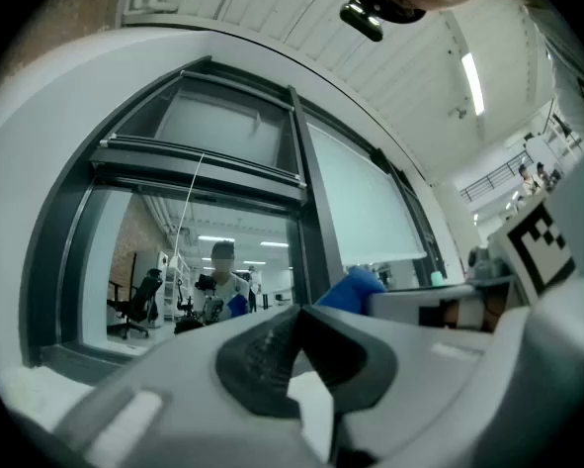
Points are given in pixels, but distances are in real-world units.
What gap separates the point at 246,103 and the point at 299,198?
2.635ft

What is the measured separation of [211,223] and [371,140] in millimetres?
3164

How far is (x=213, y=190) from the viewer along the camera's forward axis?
0.481m

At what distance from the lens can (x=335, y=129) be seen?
1.566 metres

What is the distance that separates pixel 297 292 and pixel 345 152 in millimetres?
1340

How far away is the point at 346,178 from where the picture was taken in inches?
42.89

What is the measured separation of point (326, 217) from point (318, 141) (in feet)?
2.877

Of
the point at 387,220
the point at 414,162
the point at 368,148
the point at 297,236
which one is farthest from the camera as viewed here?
the point at 414,162

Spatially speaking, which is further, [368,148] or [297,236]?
[368,148]

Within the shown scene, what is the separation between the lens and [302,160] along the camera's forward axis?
680mm

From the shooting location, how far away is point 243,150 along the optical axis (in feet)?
2.507

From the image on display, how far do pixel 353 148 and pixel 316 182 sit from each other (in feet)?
5.052

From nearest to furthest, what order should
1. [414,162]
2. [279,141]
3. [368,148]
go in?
[279,141], [368,148], [414,162]

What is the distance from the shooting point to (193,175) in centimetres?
40.1

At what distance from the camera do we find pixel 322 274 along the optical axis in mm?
486

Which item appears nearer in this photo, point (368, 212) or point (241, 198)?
point (241, 198)

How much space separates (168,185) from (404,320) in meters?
0.647

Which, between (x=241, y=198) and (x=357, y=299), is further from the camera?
(x=241, y=198)

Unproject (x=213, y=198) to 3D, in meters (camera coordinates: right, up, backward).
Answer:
(-0.292, 0.133, -0.512)

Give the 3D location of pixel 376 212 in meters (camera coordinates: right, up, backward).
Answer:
(0.725, 0.186, -1.159)

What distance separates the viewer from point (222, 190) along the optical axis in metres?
0.494

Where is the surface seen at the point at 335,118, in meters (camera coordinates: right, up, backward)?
(0.516, 1.386, -1.470)

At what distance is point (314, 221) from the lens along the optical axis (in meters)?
0.558
